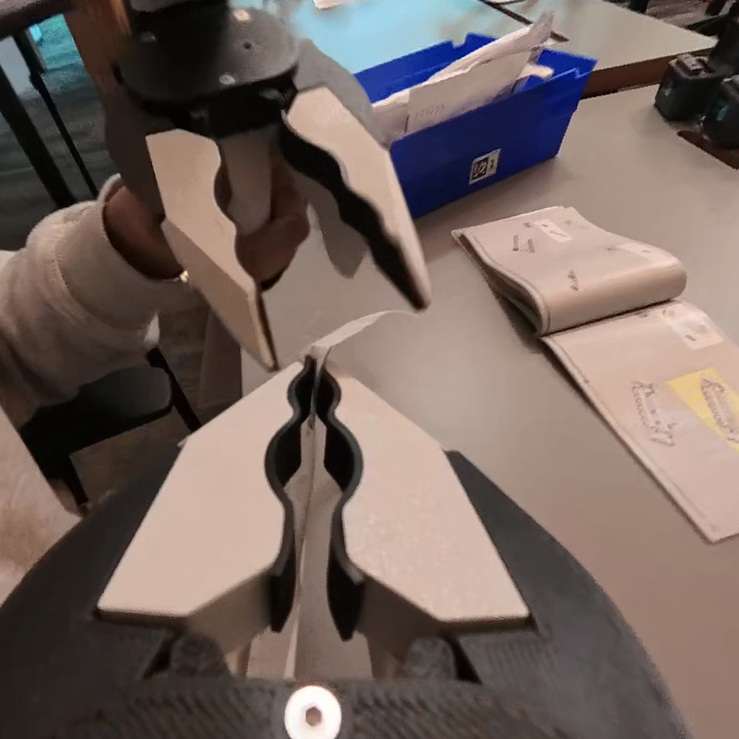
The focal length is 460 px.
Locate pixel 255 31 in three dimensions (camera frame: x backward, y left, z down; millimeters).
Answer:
(-195, 50, -138)

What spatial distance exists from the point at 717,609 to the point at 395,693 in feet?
1.003

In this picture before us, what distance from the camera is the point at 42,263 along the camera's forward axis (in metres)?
0.297

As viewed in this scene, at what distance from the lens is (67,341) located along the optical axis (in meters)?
0.325

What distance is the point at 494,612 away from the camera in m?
0.065

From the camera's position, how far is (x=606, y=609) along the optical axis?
6.8 centimetres

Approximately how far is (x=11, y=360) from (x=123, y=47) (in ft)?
0.911

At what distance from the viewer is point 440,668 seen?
5.7 cm

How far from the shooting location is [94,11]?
4.649 feet

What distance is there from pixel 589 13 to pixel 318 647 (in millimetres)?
1179

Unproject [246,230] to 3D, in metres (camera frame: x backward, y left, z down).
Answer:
(-0.223, 0.063, -0.067)

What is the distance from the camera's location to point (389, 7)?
1189mm

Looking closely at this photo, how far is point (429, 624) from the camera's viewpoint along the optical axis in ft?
0.206

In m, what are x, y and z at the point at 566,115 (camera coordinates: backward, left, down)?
(-0.609, -0.227, -0.301)

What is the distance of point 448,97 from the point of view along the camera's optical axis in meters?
0.490
